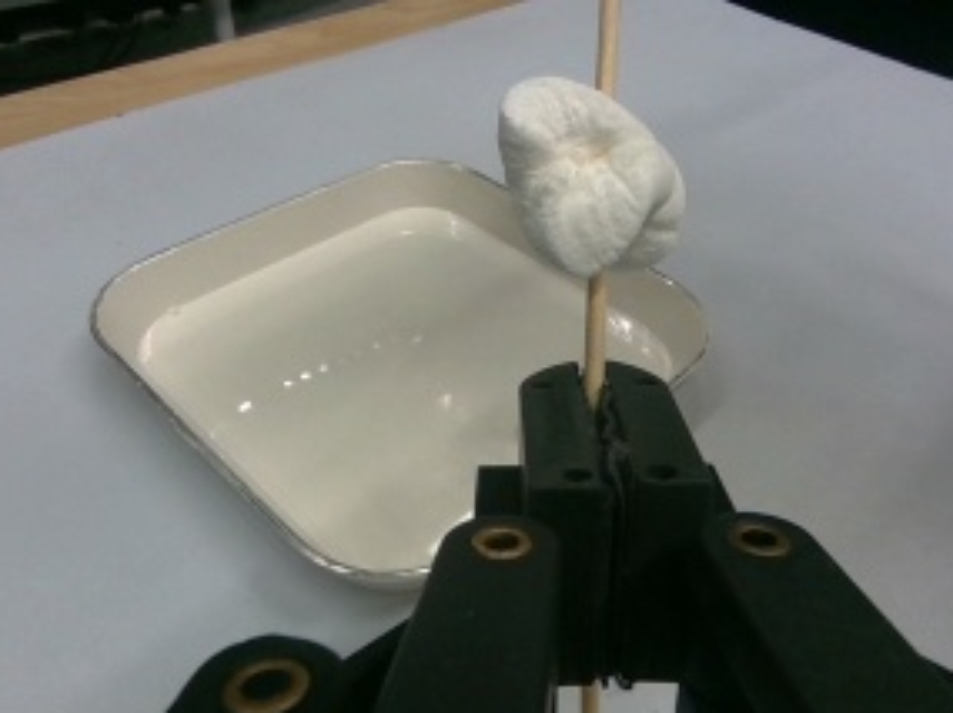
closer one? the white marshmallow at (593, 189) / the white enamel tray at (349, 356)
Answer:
white marshmallow
